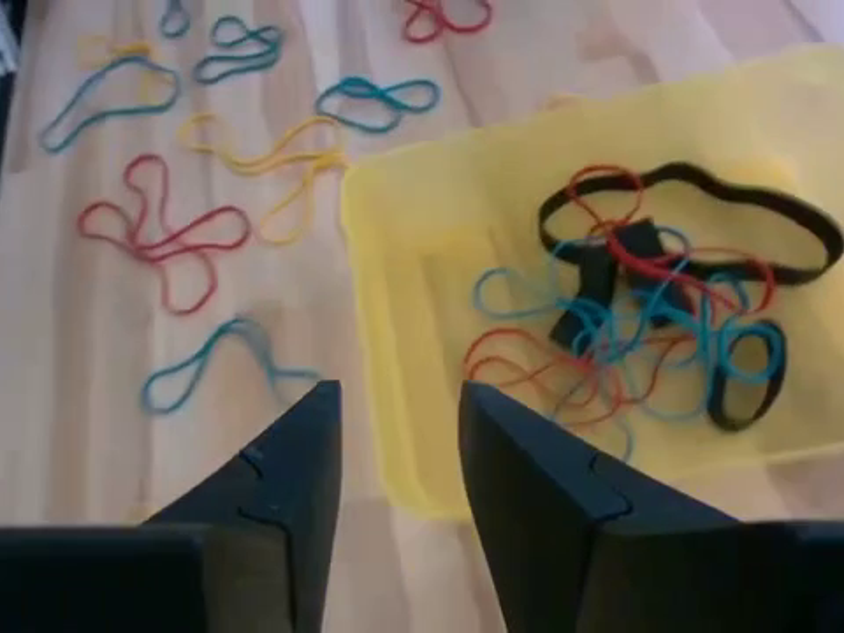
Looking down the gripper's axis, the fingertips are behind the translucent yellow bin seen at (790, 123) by 23 cm.
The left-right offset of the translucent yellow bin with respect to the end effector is 22 cm right.
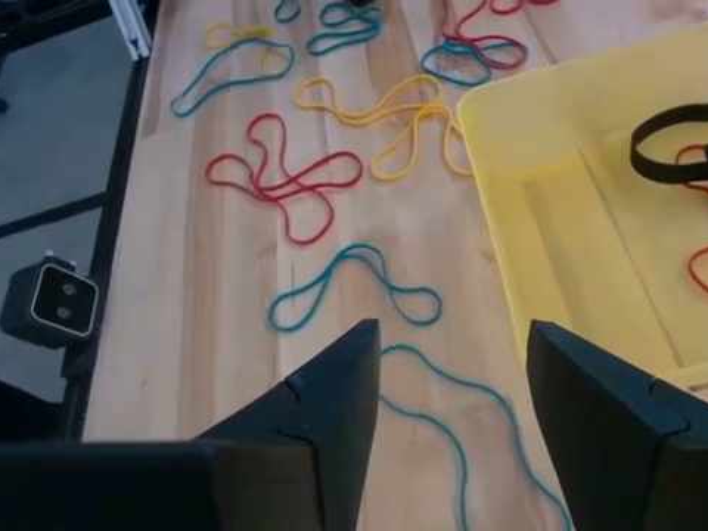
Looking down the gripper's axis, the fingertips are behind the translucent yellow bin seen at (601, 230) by 18 cm.
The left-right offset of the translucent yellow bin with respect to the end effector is 10 cm right.
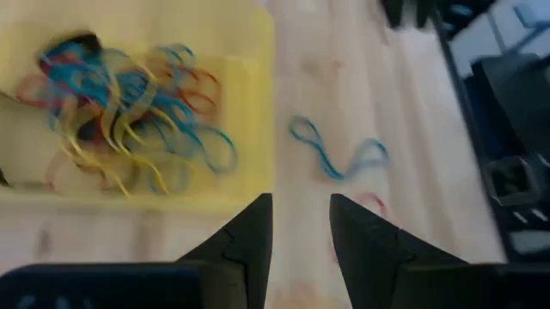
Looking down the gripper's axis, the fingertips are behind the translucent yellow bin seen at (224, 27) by 25 cm.
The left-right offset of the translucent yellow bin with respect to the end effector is 7 cm left.
